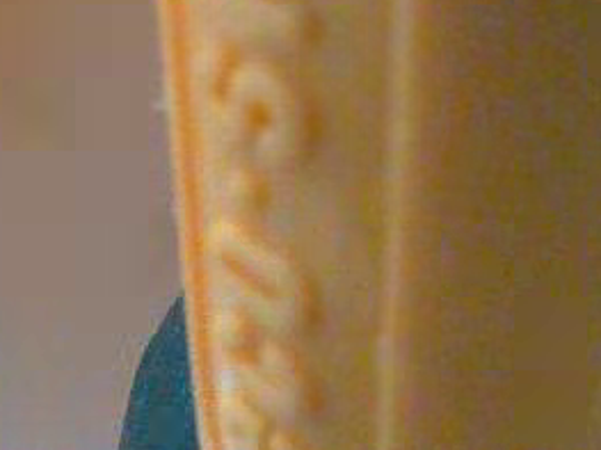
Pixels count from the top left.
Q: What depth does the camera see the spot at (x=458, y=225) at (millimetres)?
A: Approximately 54 mm.
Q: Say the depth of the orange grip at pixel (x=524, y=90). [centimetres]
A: It's roughly 4.9 cm from the lens.
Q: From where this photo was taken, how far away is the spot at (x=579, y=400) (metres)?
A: The camera is 0.059 m from the spot at (x=579, y=400).
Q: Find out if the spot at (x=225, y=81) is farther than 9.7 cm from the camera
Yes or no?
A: no
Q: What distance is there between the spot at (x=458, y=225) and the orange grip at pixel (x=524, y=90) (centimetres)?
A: ~0.9 cm
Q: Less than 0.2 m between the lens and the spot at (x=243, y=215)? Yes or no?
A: yes
